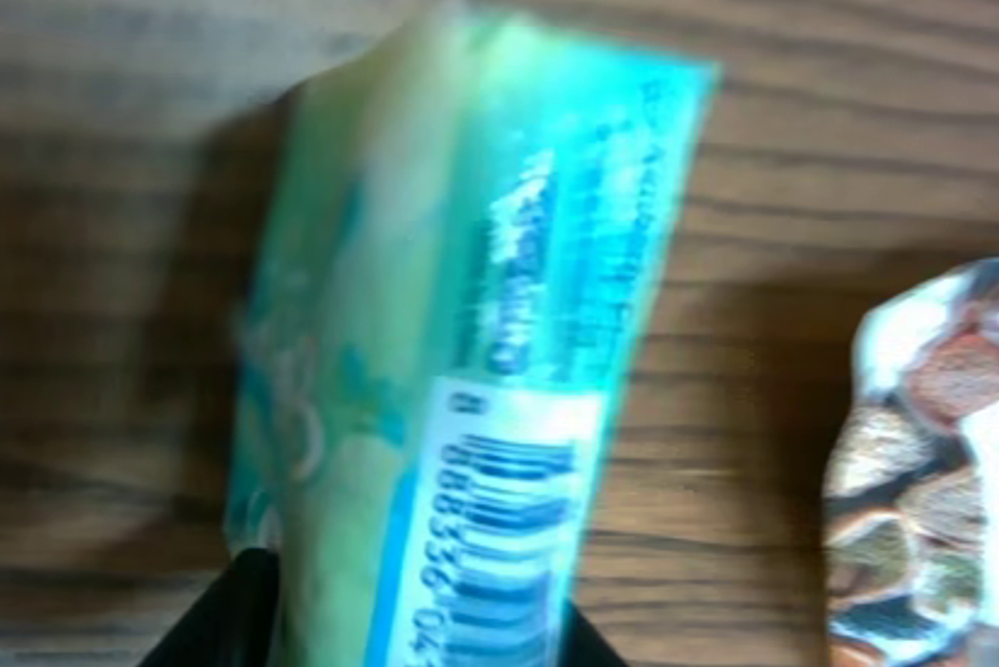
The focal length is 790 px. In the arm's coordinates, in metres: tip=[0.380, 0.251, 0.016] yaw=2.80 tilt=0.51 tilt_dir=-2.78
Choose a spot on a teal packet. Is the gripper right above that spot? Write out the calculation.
Teal packet: pixel (476, 212)
Spot straight below the gripper: (343, 536)
Gap right in the image ≈ -0.006 m (measured in the arm's xy plane; from this camera angle, the point appears right of the landing spot)
Gap up in the image ≈ 0.046 m
Image right, in the arm's axes = (cos(yaw), sin(yaw)) = (cos(2.80), sin(2.80)) = (-0.942, 0.335)
Image up, in the arm's axes = (-sin(yaw), cos(yaw)) = (-0.335, -0.942)
Move = gap right * image right + gap up * image up = -0.006 * (-0.942, 0.335) + 0.046 * (-0.335, -0.942) = (-0.010, -0.045) m
Goal = tip + move = (0.380, 0.251) + (-0.010, -0.045) = (0.370, 0.206) m
Distance to move = sqrt((-0.010)^2 + (-0.045)^2) = 0.046 m
Lined up (within 0.02 m)? 0.046 >= 0.02, so no
